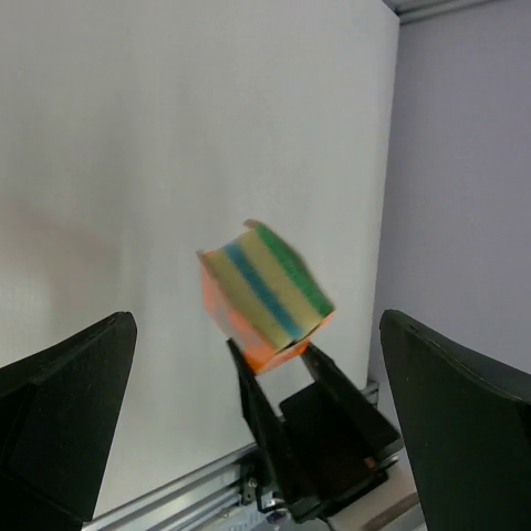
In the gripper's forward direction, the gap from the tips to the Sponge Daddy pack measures 0.062 m.
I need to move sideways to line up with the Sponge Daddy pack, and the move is 0.004 m right.
